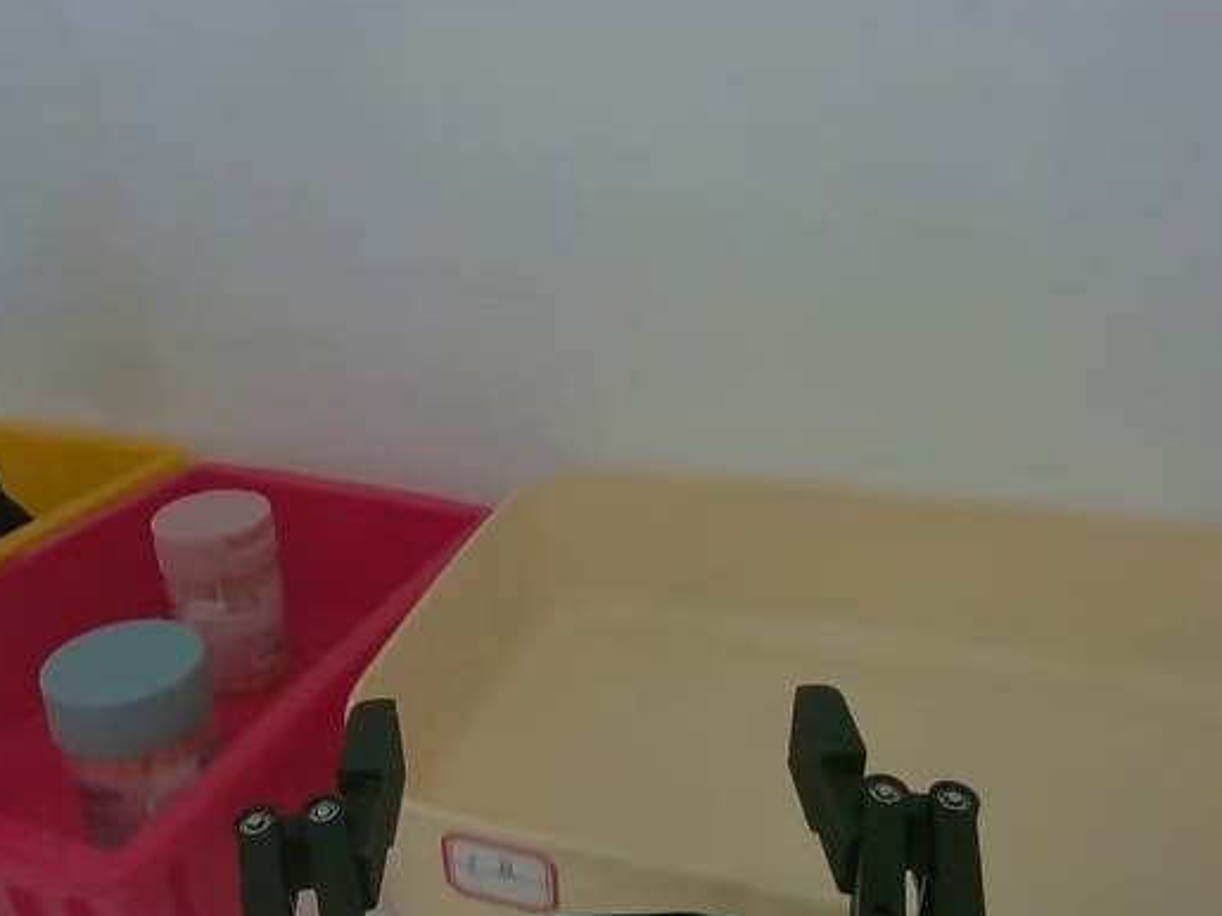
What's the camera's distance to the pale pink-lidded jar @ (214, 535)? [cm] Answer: about 37.8 centimeters
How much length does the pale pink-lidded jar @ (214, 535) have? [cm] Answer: about 8.8 centimeters
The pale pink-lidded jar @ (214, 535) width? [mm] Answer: about 45 millimeters
